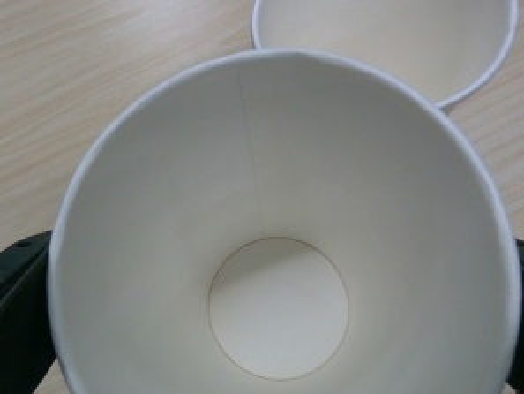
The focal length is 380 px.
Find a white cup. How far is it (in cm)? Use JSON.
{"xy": [283, 260], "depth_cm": 16.8}
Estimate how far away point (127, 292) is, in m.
0.090
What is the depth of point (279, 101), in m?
0.084
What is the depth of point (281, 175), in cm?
11.2
